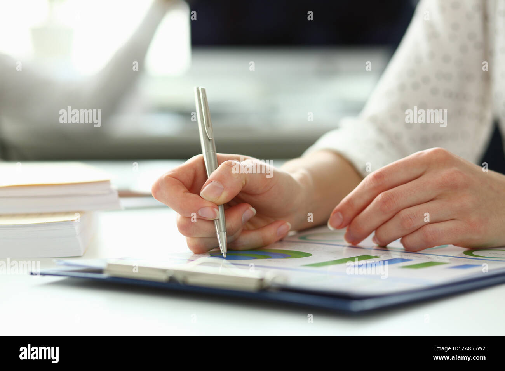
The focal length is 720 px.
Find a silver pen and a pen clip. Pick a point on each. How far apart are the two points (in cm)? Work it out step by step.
Silver pen: at (209, 156), depth ≈ 55.6 cm
Pen clip: at (206, 113), depth ≈ 56.4 cm
Offset across the image ≈ 3.4 cm
Depth offset = 56.4 − 55.6 = 0.8 cm
Straight-line distance = √(offset across the image² + depth offset²) = √(3.4² + 0.8²) = 3.5 cm
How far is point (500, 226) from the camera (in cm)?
55.5
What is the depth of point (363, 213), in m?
0.564
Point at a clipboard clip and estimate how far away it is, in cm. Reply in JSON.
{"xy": [194, 274], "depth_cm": 45.1}
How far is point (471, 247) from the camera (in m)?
0.557
